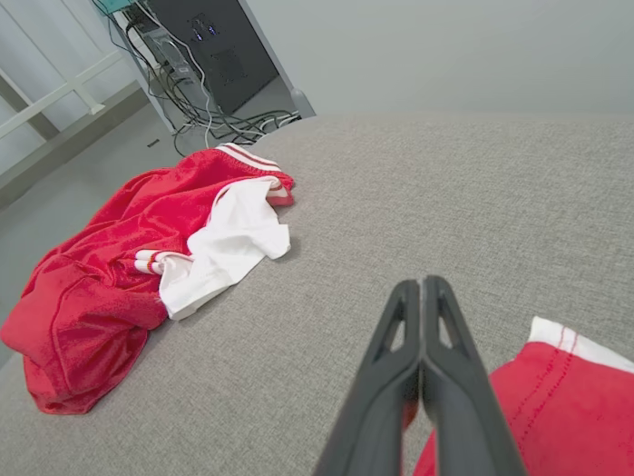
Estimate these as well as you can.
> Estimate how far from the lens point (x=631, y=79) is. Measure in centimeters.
48.3 cm
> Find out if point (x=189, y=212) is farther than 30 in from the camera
no
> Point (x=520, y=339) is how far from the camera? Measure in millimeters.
184 mm
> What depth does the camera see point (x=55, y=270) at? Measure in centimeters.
33.7 cm
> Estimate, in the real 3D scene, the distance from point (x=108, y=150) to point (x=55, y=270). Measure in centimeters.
195.5 cm
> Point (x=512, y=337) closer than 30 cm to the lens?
yes
